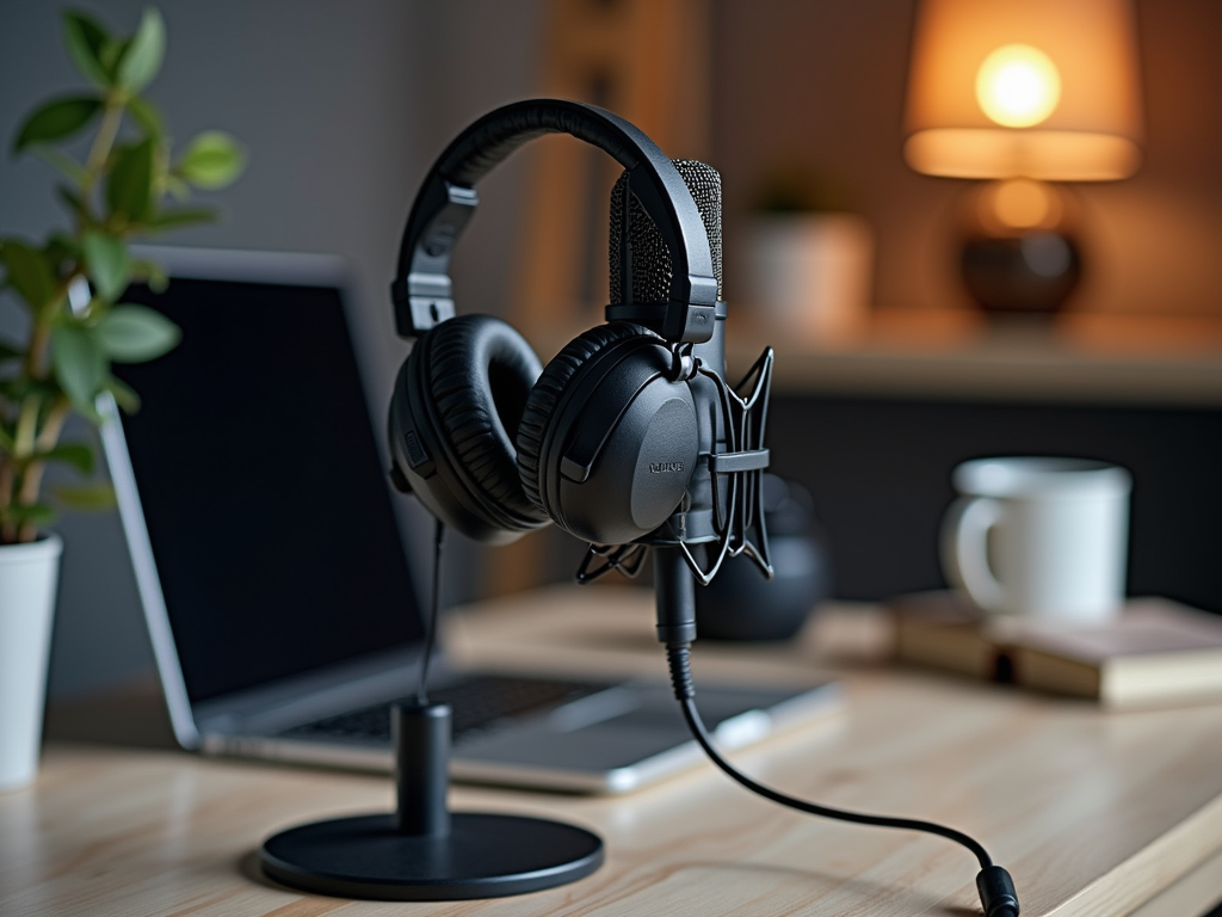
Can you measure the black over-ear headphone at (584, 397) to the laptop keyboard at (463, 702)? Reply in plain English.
The distance from the black over-ear headphone at (584, 397) to the laptop keyboard at (463, 702) is 0.48 metres.
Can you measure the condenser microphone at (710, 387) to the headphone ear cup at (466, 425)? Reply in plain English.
The distance from the condenser microphone at (710, 387) to the headphone ear cup at (466, 425) is 0.11 metres.
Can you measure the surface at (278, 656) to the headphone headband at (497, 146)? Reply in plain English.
The distance from the surface at (278, 656) to the headphone headband at (497, 146) is 0.47 metres.
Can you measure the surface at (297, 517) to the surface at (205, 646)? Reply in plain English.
The distance from the surface at (297, 517) to the surface at (205, 646) is 0.14 metres.
